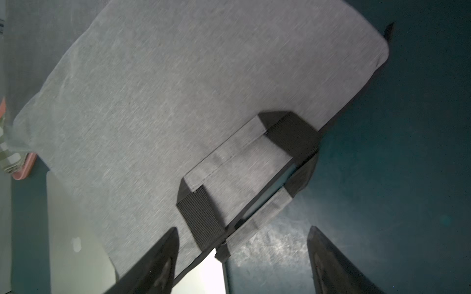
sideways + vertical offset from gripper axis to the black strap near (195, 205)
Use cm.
Left: 4.8 centimetres; down: 5.1 centimetres.

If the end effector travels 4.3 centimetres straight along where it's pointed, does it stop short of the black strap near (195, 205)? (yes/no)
Yes.

